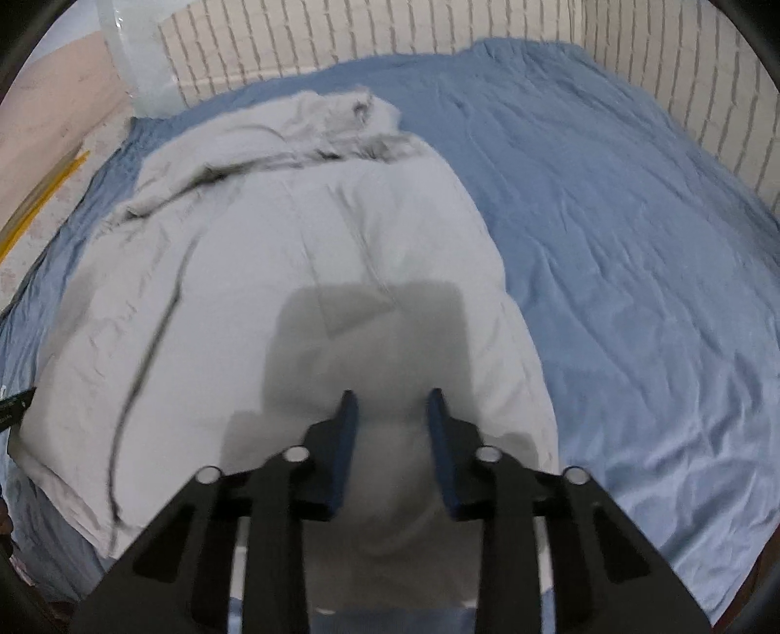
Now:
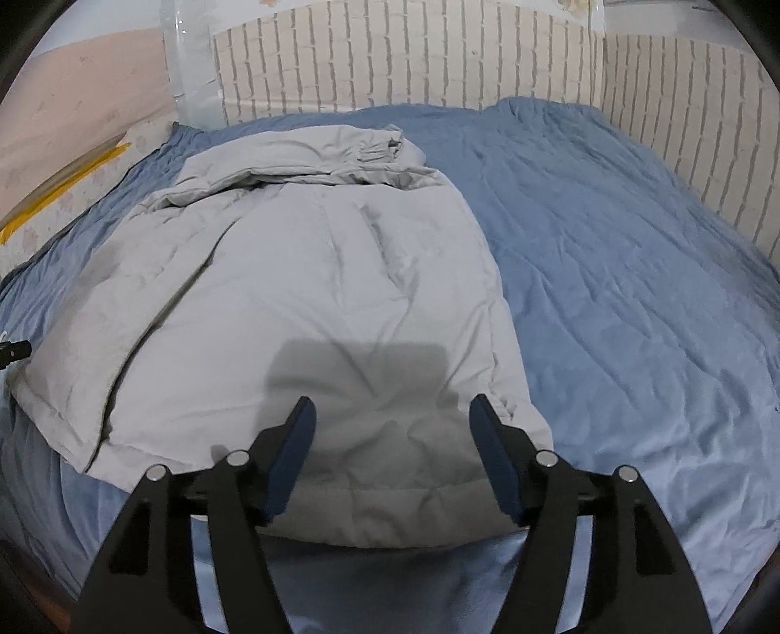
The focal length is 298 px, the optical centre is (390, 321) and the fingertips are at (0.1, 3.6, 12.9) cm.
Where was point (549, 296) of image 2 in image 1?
[556, 277]
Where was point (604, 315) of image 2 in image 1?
[616, 296]
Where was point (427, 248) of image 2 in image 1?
[414, 233]
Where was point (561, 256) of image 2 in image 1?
[564, 223]
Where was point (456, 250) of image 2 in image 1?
[447, 231]
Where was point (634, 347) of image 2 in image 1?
[648, 333]
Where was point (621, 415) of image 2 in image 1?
[635, 421]
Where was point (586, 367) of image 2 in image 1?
[599, 366]
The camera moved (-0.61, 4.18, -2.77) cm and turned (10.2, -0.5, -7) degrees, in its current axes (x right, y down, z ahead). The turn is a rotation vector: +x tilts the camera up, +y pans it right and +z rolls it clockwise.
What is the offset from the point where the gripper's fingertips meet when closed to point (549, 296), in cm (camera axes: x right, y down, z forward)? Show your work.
In image 1: (556, 277)
Lens distortion: significant, but it mostly cancels in the depth
Without the rotation = (556, 277) rotated by (-10.2, 0.5, 7) degrees = (560, 351)
Shift in y = 351 - 296 = 55 px
Pixels from centre = 351 - 321 = 30 px
Depth = (focal length * move down - pixels from centre * move ahead) / shift = (298 * 4.18 - 30 * (-2.77)) / 55 = (1245.64 - (-83.1)) / 55 = 1328.74 / 55 = 24.2 cm
Right of the camera ≈ 14.4 cm
Down from the camera ≈ -2.3 cm
Offset = (right, down, depth) - fingertips = (14.4, -2.3, 24.2) - (0.1, 3.6, 12.9) = (14.3, -5.9, 11.3) cm
Between the fingers? no
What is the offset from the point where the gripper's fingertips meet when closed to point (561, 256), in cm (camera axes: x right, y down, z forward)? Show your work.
In image 1: (564, 223)
Lens distortion: significant, but it mostly cancels in the depth
Without the rotation = (564, 223) rotated by (-10.2, 0.5, 7) degrees = (569, 300)
Shift in y = 300 - 256 = 44 px
Pixels from centre = 300 - 321 = -21 px
Depth = (focal length * move down - pixels from centre * move ahead) / shift = (298 * 4.18 - (-21) * (-2.77)) / 44 = (1245.64 - 58.17) / 44 = 1187.47 / 44 = 27.0 cm
Right of the camera ≈ 17.8 cm
Down from the camera ≈ -6.9 cm
Offset = (right, down, depth) - fingertips = (17.8, -6.9, 27.0) - (0.1, 3.6, 12.9) = (17.7, -10.5, 14.1) cm
Between the fingers? no
